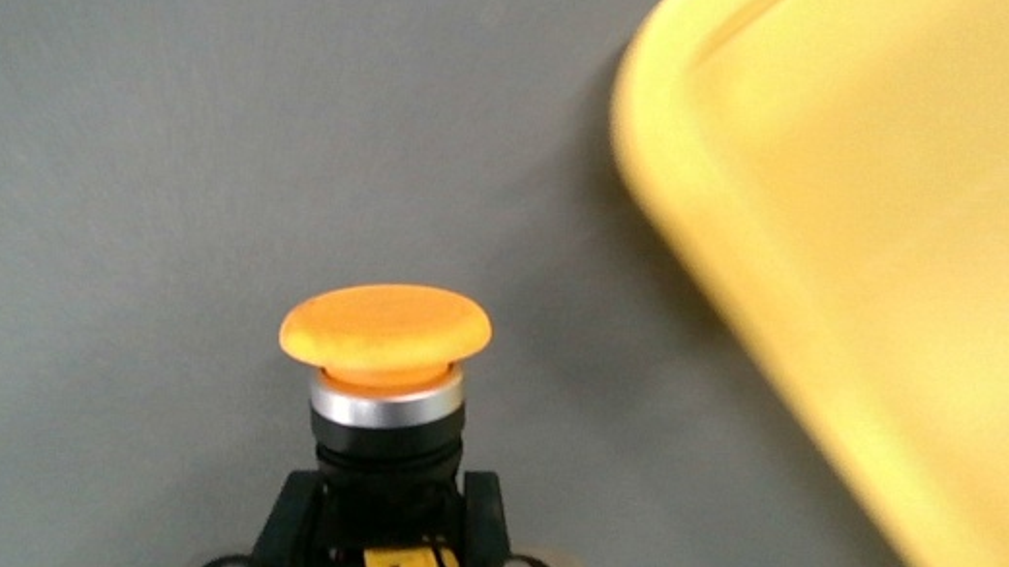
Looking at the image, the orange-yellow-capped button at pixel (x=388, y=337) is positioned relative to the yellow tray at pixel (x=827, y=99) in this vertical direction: down.
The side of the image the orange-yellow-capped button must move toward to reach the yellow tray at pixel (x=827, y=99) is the right.
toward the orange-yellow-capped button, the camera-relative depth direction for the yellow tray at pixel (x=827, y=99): closer
